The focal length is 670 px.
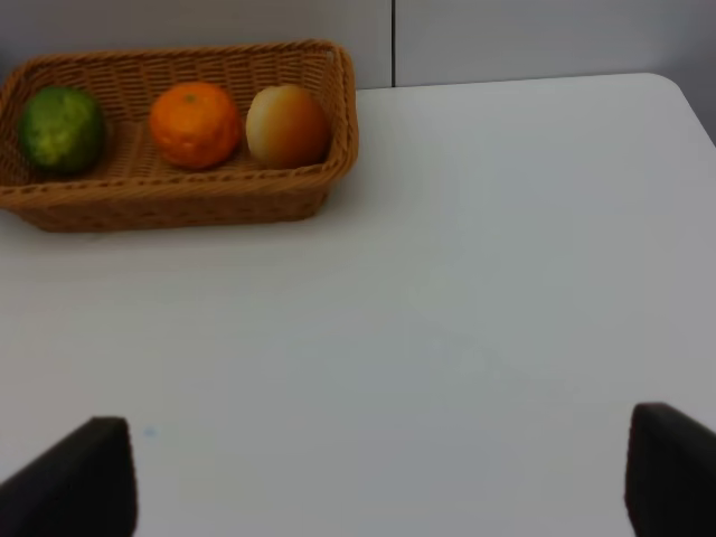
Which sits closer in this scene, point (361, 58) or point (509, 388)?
point (509, 388)

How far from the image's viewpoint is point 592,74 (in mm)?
663

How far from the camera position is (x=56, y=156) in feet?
1.76

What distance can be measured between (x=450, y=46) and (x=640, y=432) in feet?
1.89

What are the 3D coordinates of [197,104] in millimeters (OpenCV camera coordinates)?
(-126, -134, 539)

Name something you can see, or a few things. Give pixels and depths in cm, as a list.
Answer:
- fruit [288, 126]: 52.4 cm
- light basket [167, 201]: 50.2 cm

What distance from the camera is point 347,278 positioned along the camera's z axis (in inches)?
19.90

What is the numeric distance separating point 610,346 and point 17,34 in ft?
1.85

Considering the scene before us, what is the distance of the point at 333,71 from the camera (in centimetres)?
59.1

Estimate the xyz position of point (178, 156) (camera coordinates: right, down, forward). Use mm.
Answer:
(-145, -96, 552)

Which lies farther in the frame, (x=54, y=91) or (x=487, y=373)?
(x=54, y=91)

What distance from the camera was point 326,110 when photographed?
58.8 cm

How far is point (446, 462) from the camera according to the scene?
400mm

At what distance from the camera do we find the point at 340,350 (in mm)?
461

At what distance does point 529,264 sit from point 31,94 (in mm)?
442

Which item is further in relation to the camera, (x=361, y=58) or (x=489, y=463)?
(x=361, y=58)

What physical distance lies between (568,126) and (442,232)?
0.583ft

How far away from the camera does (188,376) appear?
455 millimetres
